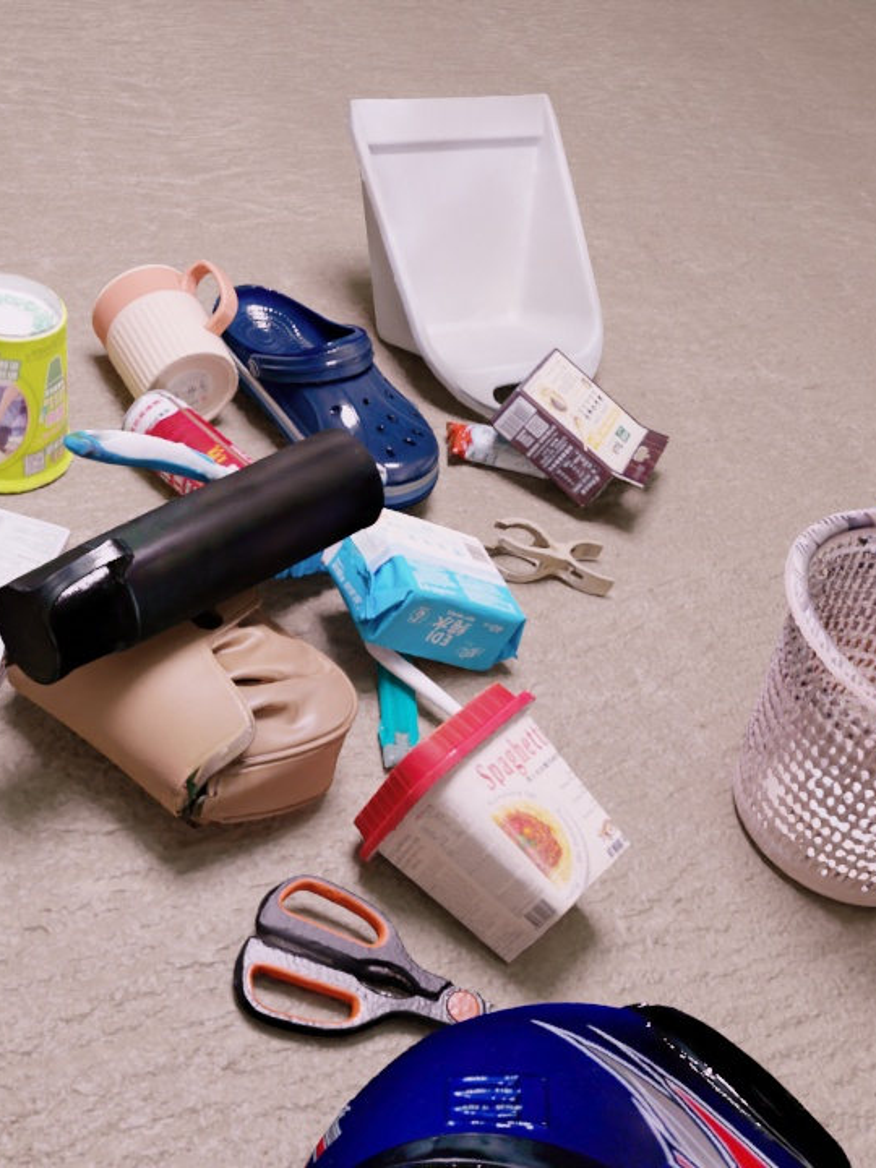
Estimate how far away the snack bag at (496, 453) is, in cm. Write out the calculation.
Opposite edges: (449, 458), (548, 476)
True size ≈ 8.2 cm
Size in pixels = √((548 - 449)² + (476 - 458)²) = 101 px
Focal length ≈ 1490 px
Depth = focal length · true size / size in pixels = 1490 · 8.2 / 101 = 121.0 cm
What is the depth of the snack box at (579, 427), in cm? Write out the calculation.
Opposite edges: (519, 383), (645, 485)
True size ≈ 13.2 cm
Size in pixels = √((645 - 519)² + (485 - 383)²) = 162 px
Depth = focal length · true size / size in pixels = 1490 · 13.2 / 162 = 121.4 cm
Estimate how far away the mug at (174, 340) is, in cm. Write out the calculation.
Opposite edges: (204, 260), (204, 418)
True size ≈ 12.2 cm
Size in pixels = 418 - 260 = 158 px
Depth = focal length · true size / size in pixels = 1490 · 12.2 / 158 = 115.1 cm
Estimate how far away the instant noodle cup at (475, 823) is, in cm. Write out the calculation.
Opposite edges: (358, 856), (532, 697)
True size ≈ 13.8 cm
Size in pixels = √((532 - 358)² + (856 - 697)²) = 236 px
Depth = focal length · true size / size in pixels = 1490 · 13.8 / 236 = 87.1 cm
